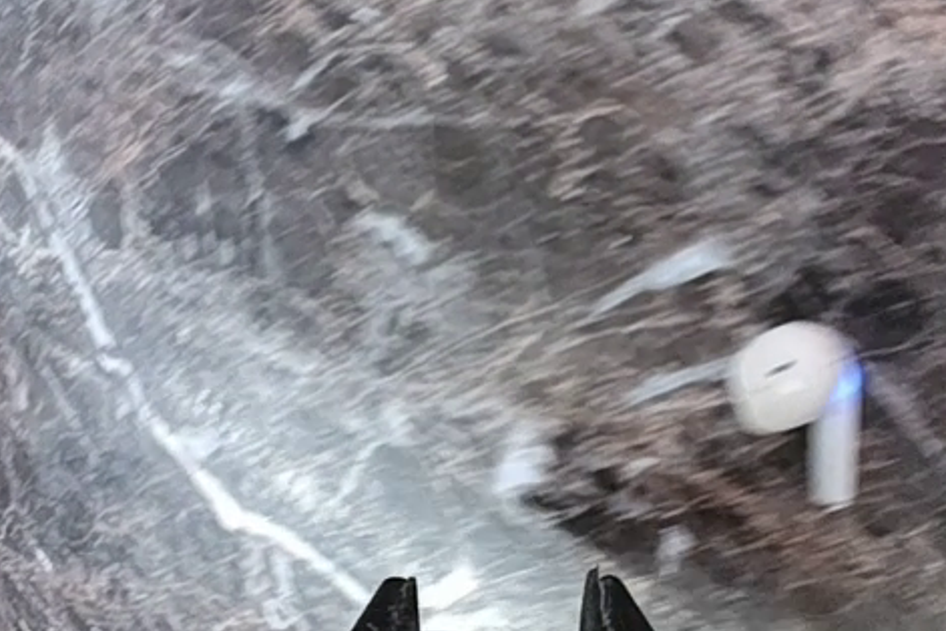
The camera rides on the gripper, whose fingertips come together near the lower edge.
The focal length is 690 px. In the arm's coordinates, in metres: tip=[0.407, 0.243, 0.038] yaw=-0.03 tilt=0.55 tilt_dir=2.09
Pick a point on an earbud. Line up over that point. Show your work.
Earbud: pixel (794, 376)
Going straight down, the gripper lands at: (540, 551)
Error right in the image: about 0.041 m
Error up in the image: about 0.035 m
Image right, in the arm's axes = (cos(yaw), sin(yaw)) = (cos(-0.03), sin(-0.03)) = (1.000, -0.030)
Image up, in the arm's axes = (-sin(yaw), cos(yaw)) = (0.030, 1.000)
Move = error right * image right + error up * image up = 0.041 * (1.000, -0.030) + 0.035 * (0.030, 1.000) = (0.042, 0.034) m
New position = tip + move = (0.407, 0.243) + (0.042, 0.034) = (0.449, 0.277) m
Distance to move = sqrt(0.042^2 + 0.034^2) = 0.054 m
Lined up before moving (within 0.02 m)? 0.054 >= 0.02, so no
